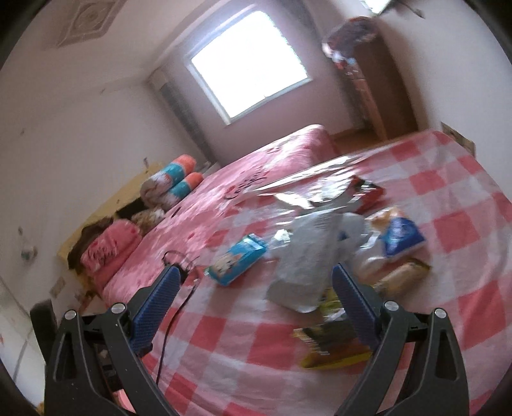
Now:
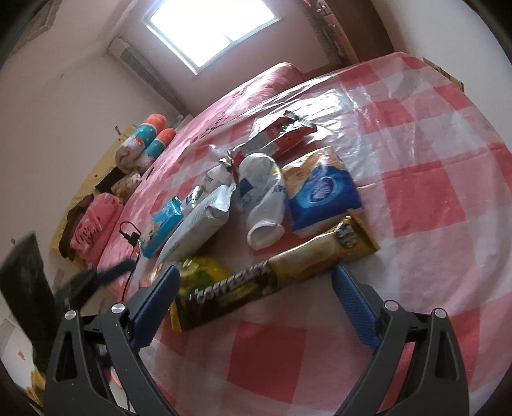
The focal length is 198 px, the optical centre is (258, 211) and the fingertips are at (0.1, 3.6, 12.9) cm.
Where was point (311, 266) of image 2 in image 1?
[403, 282]
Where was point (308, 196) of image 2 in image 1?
[395, 236]
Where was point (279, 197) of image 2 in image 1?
[378, 240]
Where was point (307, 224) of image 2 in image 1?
[397, 252]
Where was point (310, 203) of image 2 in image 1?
[397, 240]
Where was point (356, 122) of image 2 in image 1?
[410, 186]
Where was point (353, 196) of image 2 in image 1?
[419, 234]
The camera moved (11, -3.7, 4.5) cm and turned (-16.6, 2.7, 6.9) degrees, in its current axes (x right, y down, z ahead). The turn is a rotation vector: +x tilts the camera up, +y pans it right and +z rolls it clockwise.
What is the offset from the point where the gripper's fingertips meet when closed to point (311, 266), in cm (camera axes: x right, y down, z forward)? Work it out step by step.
In image 1: (403, 282)
Lens distortion: too large to triangulate
Depth ≈ 11.7 cm
Right of the camera ≈ 3.3 cm
Down from the camera ≈ 3.4 cm
From the fingertips = (right, down, depth) - fingertips = (3.3, 3.4, 11.7) - (0.1, 3.6, 12.9) = (3.2, -0.2, -1.2) cm
Between the fingers? maybe
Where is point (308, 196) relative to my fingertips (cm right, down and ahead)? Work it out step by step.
In image 1: (395, 236)
Lens distortion: too large to triangulate
Depth ≈ 14.7 cm
Right of the camera = (x - centre x) · depth / focal length = (308 - 258) · 14.7 / 198 = 3.7 cm
Down from the camera = (y - centre y) · depth / focal length = (196 - 211) · 14.7 / 198 = -1.1 cm
From the fingertips = (right, down, depth) - fingertips = (3.7, -1.1, 14.7) - (0.1, 3.6, 12.9) = (3.6, -4.7, 1.8) cm
Between the fingers? no
